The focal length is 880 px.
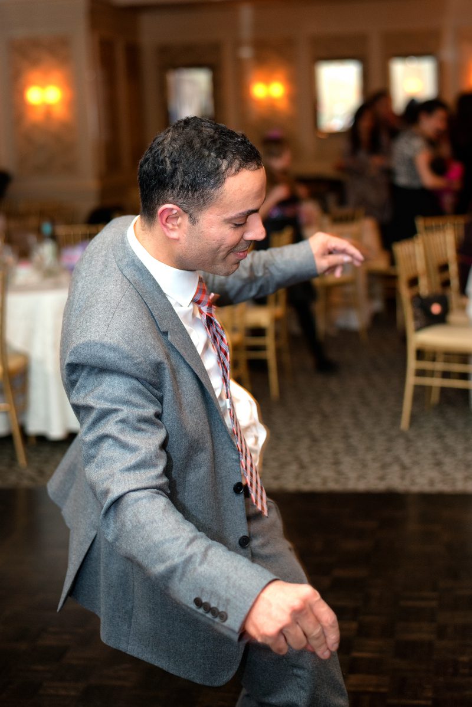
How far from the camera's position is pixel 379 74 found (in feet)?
40.1

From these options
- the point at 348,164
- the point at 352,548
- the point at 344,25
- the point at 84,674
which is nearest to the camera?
the point at 84,674

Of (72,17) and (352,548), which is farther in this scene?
(72,17)

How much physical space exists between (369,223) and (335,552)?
4804 millimetres

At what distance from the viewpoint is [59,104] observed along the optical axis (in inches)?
412

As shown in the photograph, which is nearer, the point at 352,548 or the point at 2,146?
the point at 352,548

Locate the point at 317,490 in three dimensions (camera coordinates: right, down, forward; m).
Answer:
(0.37, 0.62, 3.96)

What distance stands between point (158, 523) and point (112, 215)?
319 inches

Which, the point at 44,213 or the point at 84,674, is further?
the point at 44,213

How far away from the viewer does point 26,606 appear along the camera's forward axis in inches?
118

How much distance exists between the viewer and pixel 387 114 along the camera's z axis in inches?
328

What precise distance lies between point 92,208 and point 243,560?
32.1 ft

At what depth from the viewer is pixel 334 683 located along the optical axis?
1673 mm

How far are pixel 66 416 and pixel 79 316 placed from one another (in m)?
3.38

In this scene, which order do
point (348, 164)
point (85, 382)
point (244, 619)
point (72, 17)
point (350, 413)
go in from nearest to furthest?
point (244, 619) → point (85, 382) → point (350, 413) → point (348, 164) → point (72, 17)

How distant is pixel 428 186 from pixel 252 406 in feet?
17.9

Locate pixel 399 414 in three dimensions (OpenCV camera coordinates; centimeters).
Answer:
(93, 35, 501)

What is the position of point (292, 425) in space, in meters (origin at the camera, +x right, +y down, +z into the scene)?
(0.32, 0.41, 4.93)

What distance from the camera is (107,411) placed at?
1328mm

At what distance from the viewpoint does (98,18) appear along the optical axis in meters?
10.5

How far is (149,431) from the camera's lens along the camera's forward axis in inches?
52.9

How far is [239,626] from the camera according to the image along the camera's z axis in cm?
117

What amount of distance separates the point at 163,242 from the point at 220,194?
6.3 inches
